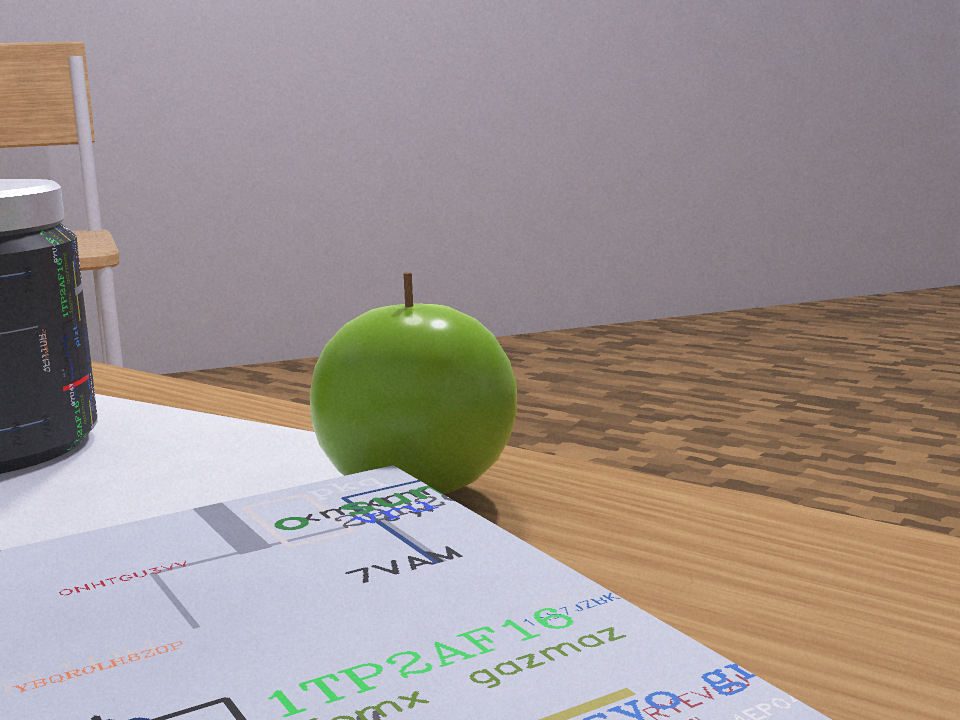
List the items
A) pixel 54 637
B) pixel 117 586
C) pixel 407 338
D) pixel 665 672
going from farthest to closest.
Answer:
pixel 407 338 → pixel 117 586 → pixel 54 637 → pixel 665 672

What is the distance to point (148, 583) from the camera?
24.6 centimetres

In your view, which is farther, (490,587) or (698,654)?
(490,587)

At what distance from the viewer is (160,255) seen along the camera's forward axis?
120.27 inches

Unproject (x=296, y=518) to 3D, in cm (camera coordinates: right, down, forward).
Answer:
(-4.5, 3.9, 28.0)

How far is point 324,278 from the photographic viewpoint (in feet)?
10.564

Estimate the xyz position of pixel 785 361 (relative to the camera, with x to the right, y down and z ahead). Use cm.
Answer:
(80.2, 0.4, 302.2)

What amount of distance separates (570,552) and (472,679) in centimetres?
11.9

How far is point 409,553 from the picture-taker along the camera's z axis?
25.7 cm

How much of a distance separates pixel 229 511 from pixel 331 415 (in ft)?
0.184

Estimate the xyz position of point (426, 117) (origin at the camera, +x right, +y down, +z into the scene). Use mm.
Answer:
(-150, -679, 3224)

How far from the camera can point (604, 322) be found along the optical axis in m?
3.551

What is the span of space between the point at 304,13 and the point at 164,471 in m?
2.851

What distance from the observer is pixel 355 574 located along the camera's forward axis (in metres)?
0.246

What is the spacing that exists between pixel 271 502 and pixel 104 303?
6.392ft

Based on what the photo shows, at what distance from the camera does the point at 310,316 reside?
3229 mm

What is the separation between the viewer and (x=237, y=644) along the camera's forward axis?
21.7cm

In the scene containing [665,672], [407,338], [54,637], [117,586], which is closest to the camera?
[665,672]

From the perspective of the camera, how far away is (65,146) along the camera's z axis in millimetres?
2919

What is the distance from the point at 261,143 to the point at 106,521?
2849 millimetres

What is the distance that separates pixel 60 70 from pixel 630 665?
243.7cm

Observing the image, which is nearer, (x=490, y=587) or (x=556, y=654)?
(x=556, y=654)
